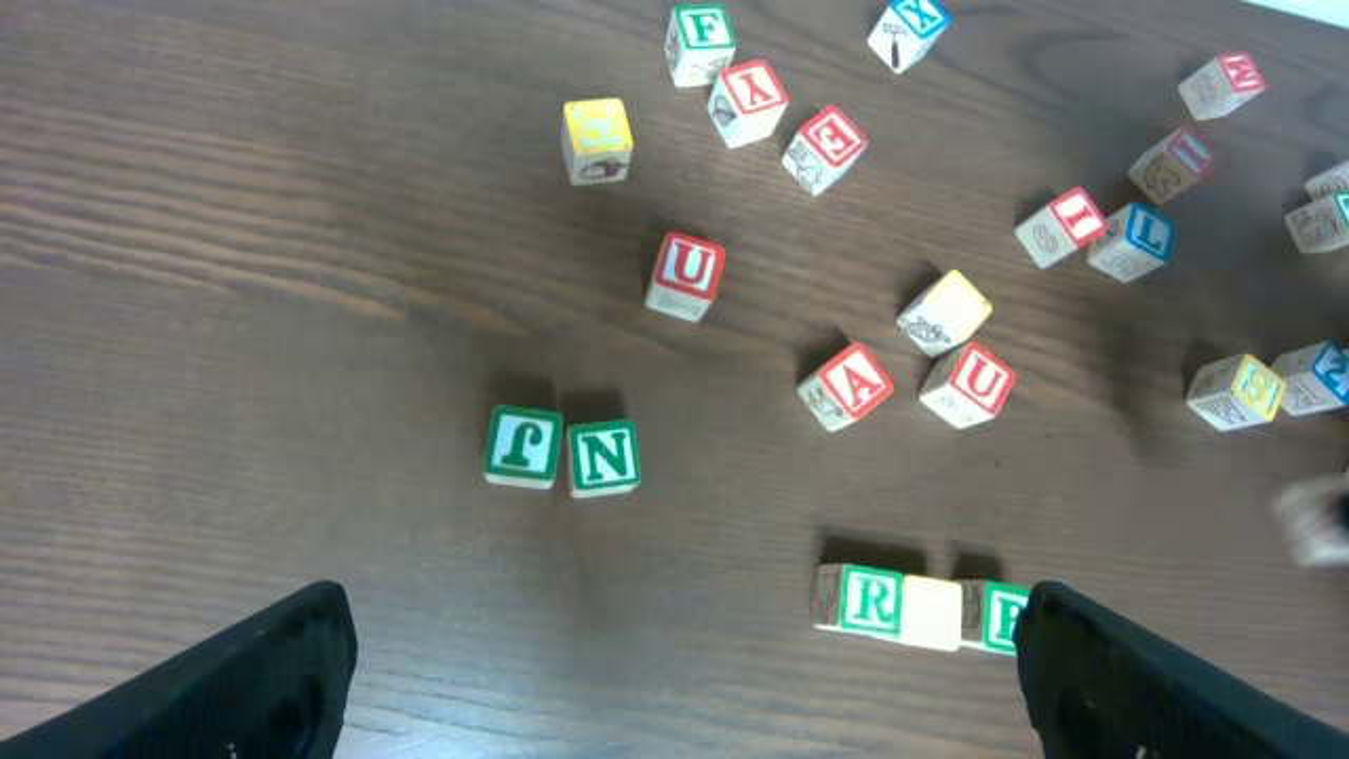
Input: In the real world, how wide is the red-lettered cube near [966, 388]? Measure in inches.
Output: 1.5 inches, roughly.
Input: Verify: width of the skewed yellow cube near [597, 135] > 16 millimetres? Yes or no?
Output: yes
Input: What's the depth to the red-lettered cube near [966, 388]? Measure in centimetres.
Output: I'd say 34.5 centimetres.
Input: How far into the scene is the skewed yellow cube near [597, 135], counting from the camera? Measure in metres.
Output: Somewhere near 0.341 metres.
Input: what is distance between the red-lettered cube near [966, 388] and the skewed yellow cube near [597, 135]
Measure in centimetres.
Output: Roughly 22.5 centimetres in a straight line.
